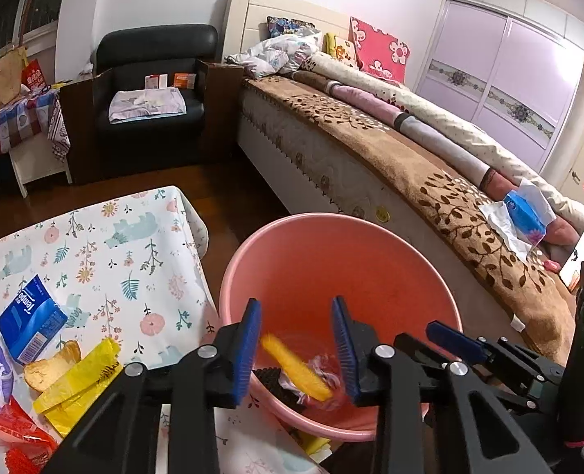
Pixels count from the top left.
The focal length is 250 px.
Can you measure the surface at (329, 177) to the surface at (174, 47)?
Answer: Best guess: 52.1 inches.
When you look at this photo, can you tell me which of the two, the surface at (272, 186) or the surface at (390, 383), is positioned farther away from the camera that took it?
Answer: The surface at (272, 186) is farther.
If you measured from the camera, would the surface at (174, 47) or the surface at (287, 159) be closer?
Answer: Looks like the surface at (287, 159).
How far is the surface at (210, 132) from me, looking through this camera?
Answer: Around 44.1 inches.
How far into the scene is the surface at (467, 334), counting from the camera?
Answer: Its depth is about 15.4 inches.
